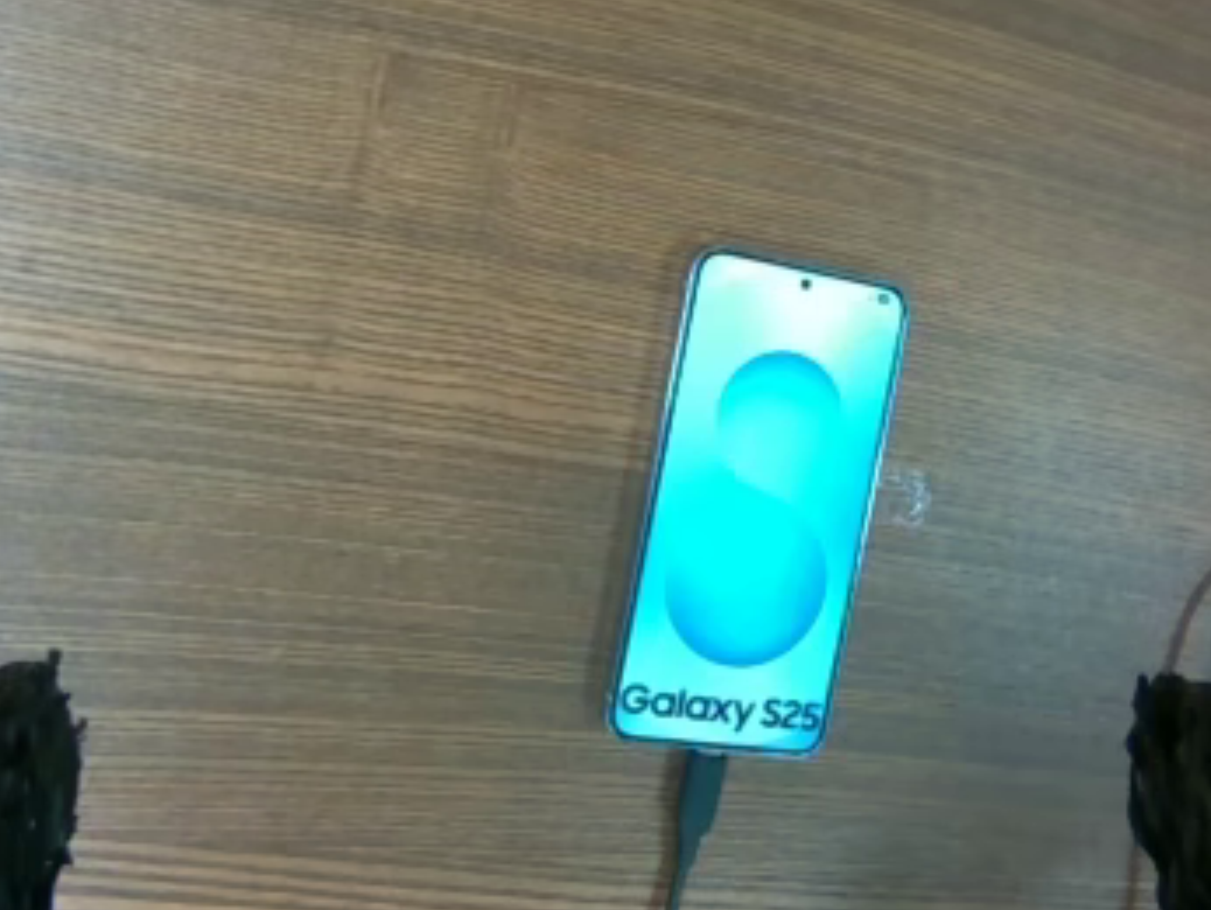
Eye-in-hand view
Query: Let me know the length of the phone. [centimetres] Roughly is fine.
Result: Measured end to end, the phone is approximately 15 cm.
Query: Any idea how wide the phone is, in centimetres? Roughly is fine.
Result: A gripper closing on the phone needs an opening of about 7 cm.
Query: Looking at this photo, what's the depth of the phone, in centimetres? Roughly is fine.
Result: The depth of the phone is 34 cm.
